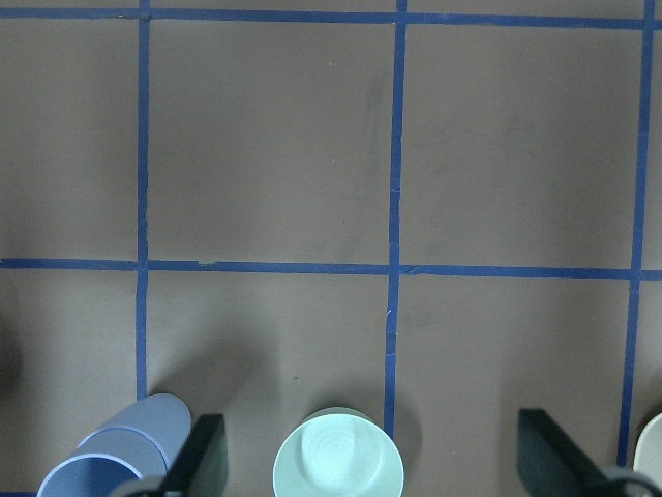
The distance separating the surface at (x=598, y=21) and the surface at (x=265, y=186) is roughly 35.1 centimeters.
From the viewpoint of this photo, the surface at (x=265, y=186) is 46.2 centimeters away.
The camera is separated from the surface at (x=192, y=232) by 46.5 centimeters.
